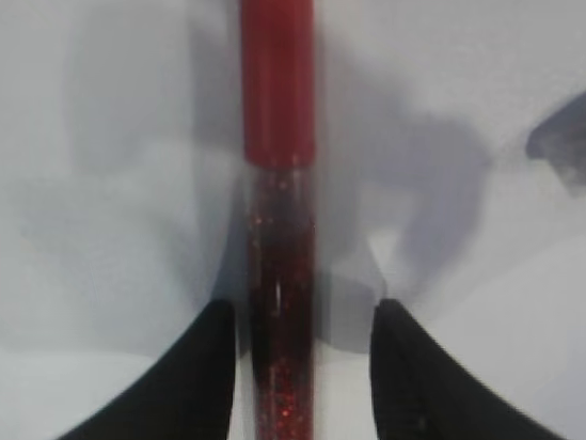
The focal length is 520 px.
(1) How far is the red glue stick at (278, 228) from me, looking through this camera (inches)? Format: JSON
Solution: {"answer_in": 4.2}
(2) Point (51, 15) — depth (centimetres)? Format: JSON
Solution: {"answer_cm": 9.2}
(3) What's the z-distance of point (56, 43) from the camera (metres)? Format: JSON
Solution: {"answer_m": 0.094}
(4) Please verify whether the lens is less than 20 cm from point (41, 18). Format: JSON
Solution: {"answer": true}
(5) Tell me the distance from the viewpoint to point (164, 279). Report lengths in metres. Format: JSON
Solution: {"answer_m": 0.115}
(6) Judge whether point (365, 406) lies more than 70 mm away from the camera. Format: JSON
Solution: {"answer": true}
